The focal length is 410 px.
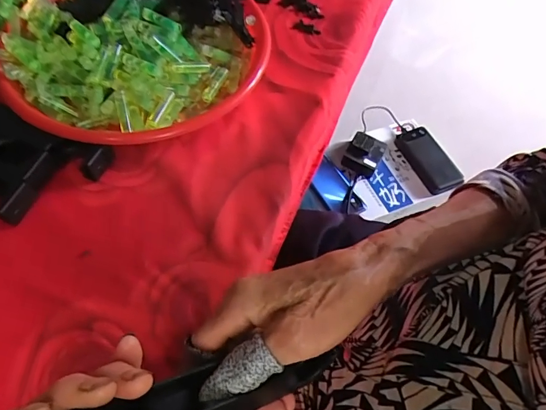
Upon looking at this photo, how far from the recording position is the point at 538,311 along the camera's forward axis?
212 mm

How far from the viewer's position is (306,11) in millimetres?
465

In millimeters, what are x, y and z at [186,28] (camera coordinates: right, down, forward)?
(-83, -171, 400)

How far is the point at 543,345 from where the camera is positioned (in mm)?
196

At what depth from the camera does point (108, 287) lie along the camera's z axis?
0.995 ft

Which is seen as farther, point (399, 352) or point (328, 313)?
point (399, 352)

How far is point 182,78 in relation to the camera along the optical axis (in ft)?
1.251

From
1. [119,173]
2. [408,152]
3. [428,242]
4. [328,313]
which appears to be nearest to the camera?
[328,313]

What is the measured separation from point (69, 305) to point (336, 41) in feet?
1.184

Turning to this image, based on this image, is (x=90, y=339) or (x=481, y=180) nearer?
(x=90, y=339)

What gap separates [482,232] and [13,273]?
0.342 metres

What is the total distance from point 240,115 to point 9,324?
9.58 inches

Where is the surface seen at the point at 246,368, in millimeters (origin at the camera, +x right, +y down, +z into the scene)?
(-13, 83, 211)

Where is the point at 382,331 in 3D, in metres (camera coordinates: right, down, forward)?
(0.077, 0.089, 0.291)

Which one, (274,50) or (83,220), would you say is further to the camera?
(274,50)

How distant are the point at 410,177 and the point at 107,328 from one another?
2.350 ft

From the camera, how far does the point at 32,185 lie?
1.064 ft

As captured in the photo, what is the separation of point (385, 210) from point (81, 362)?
2.129 ft

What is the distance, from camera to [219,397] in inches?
8.41

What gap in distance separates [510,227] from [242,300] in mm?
201

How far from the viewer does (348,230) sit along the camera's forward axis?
1.395 ft

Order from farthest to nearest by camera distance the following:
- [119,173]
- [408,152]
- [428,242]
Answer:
[408,152] > [119,173] > [428,242]

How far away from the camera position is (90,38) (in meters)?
0.371
